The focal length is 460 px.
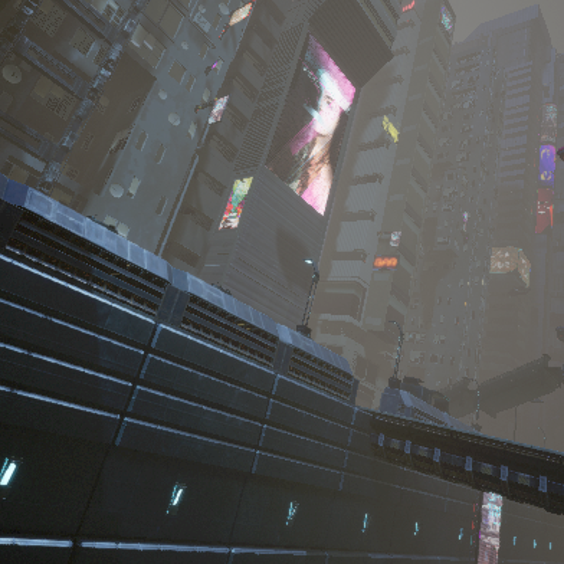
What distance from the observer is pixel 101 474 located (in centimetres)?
1332

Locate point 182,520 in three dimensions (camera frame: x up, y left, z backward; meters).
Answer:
(-7.47, 3.24, -15.50)

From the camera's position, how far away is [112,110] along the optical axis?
30830 mm

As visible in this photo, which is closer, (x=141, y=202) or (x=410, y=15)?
(x=141, y=202)

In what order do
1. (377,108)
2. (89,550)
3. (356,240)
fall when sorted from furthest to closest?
(377,108)
(356,240)
(89,550)

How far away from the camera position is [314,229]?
38.8 m

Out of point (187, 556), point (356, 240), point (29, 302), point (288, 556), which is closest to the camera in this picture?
point (29, 302)

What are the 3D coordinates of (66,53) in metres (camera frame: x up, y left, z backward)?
(12.81, 12.09, -23.87)

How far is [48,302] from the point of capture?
11755mm

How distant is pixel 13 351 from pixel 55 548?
5.18 m

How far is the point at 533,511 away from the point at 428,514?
21.3 metres

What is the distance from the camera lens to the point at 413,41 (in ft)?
239

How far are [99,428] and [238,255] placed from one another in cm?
2011

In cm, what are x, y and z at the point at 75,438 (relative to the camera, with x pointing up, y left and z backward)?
(-408, 552, -1251)

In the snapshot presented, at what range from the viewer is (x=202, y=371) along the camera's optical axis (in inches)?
629

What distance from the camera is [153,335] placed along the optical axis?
14366 millimetres

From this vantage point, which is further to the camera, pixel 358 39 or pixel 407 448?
pixel 358 39

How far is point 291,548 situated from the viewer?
19786 mm

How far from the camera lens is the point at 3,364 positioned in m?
11.0

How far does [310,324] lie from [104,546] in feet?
162

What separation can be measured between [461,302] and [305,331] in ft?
178

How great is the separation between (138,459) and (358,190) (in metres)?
56.4

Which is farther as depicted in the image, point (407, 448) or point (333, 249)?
point (333, 249)
